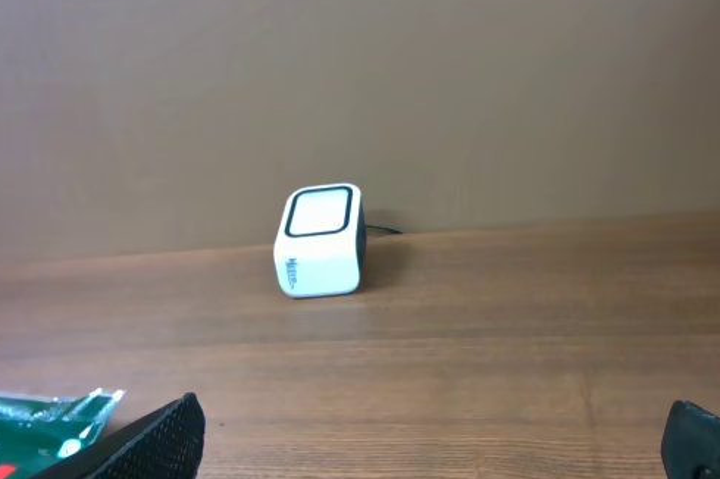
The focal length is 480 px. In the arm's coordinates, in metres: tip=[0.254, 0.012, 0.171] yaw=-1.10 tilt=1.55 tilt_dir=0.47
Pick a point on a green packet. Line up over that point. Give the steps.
Green packet: at (28, 431)
Going straight down, the gripper lands: below the picture
Error right in the picture ~ -0.322 m
Error up in the picture ~ 0.184 m
Picture right, in the arm's axes = (cos(yaw), sin(yaw)) = (cos(-1.10), sin(-1.10)) = (0.454, -0.891)
Picture up, in the arm's axes = (-sin(yaw), cos(yaw)) = (0.891, 0.454)
Move = error right * picture right + error up * picture up = -0.322 * (0.454, -0.891) + 0.184 * (0.891, 0.454) = (0.018, 0.370) m
Goal = tip + move = (0.254, 0.012) + (0.018, 0.370) = (0.272, 0.382) m
Length of the move = sqrt(0.018**2 + 0.370**2) = 0.370 m
Lined up before moving (within 0.02 m)? 0.370 >= 0.02, so no
